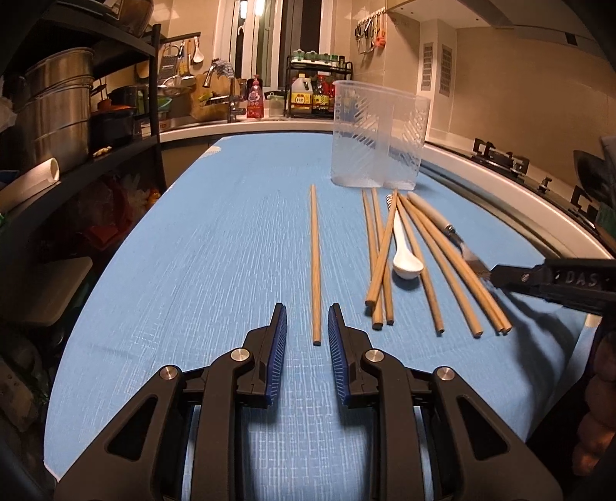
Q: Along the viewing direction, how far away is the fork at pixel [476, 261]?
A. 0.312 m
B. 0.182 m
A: B.
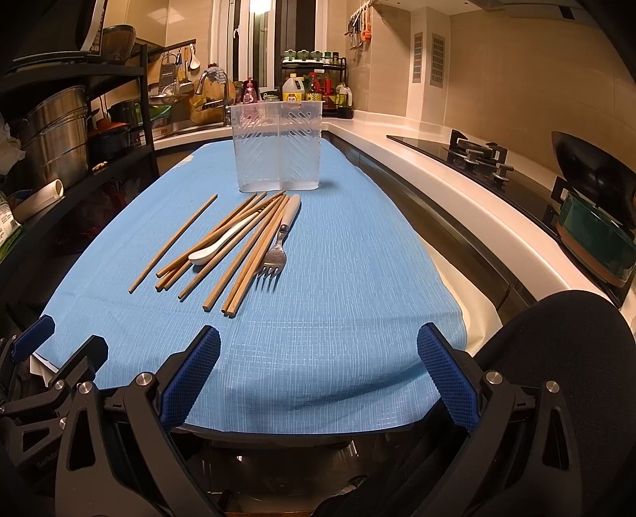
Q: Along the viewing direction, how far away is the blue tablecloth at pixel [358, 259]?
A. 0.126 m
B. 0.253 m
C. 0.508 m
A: B.
